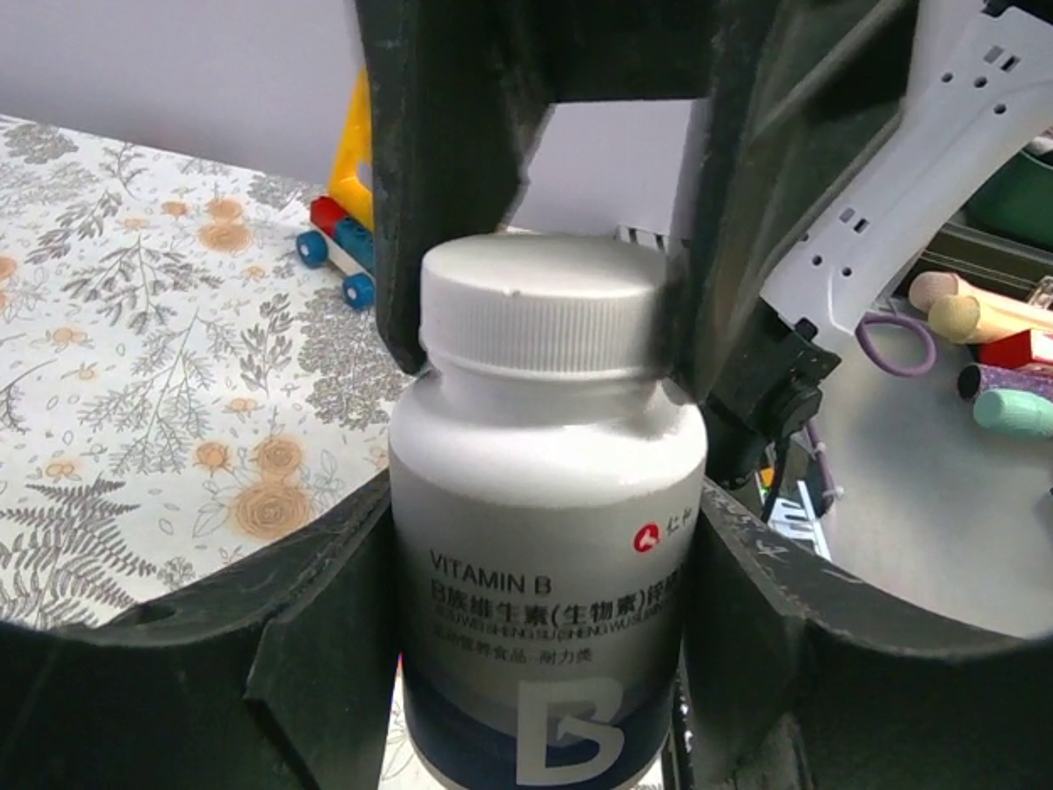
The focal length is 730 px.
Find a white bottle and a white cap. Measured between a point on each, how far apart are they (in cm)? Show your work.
White bottle: at (542, 402), depth ≈ 9.5 cm
White cap: at (550, 304), depth ≈ 9.0 cm
Offset in the image plane ≈ 1.2 cm
Depth offset = 9.5 - 9.0 = 0.5 cm
Straight-line distance = √(offset in the image plane² + depth offset²) = √(1.2² + 0.5²) = 1.3 cm
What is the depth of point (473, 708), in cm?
10.7
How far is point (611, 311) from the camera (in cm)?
9.1
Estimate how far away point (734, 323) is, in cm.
10.4
